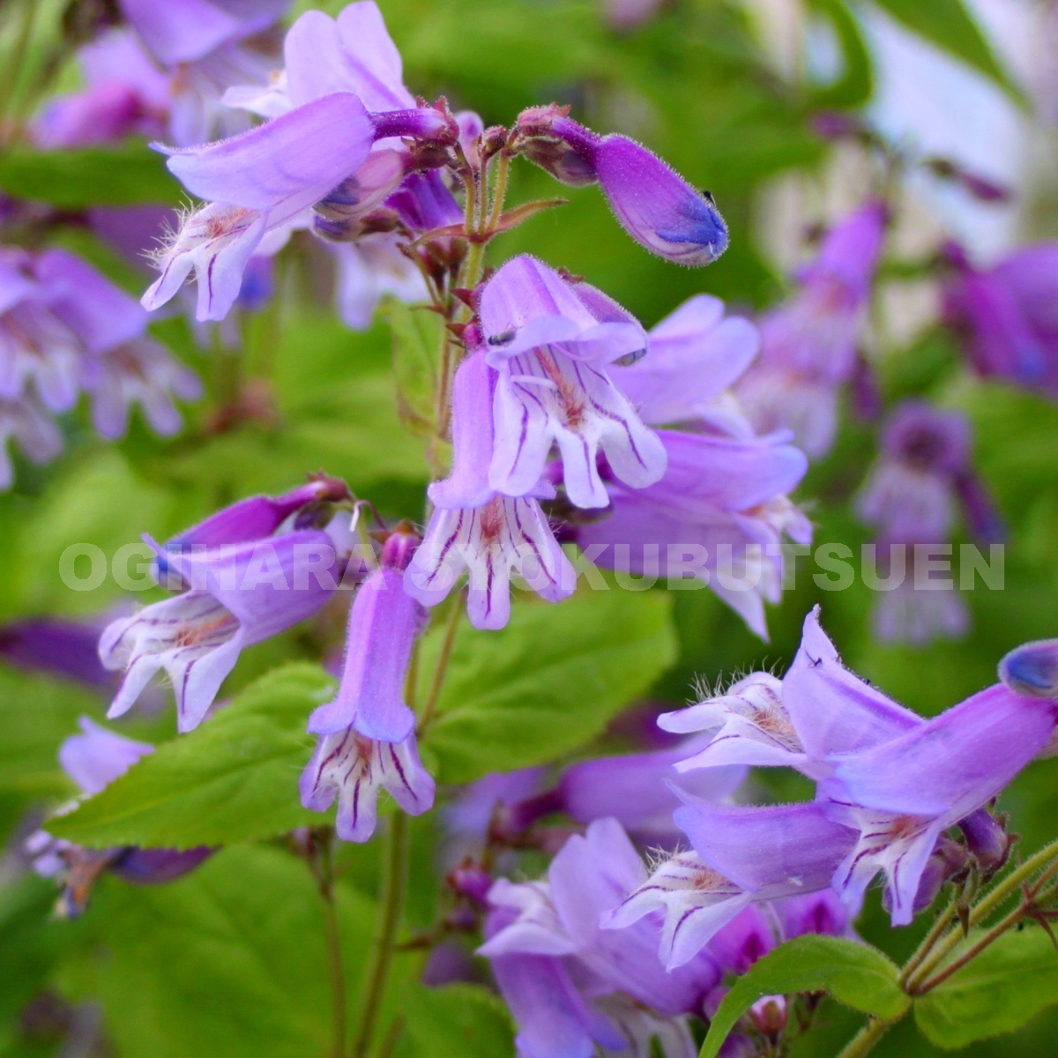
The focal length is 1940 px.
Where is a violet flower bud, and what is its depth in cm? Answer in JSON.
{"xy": [628, 185], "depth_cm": 17.6}
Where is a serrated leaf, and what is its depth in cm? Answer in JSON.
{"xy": [213, 776], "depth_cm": 19.0}
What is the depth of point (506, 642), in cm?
21.6
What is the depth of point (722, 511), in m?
0.19
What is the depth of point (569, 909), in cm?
18.5
